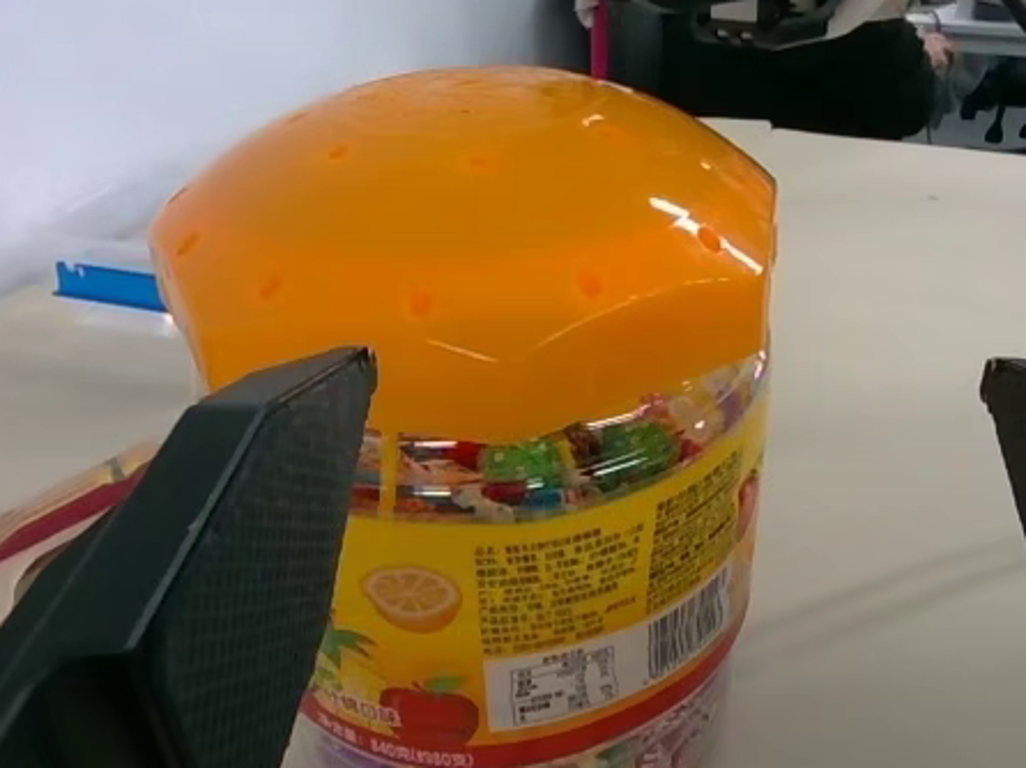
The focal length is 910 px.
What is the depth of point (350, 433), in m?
0.10
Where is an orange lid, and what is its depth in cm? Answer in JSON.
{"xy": [544, 242], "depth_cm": 15.7}
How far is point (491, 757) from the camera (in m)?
0.19
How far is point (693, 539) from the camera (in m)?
0.18
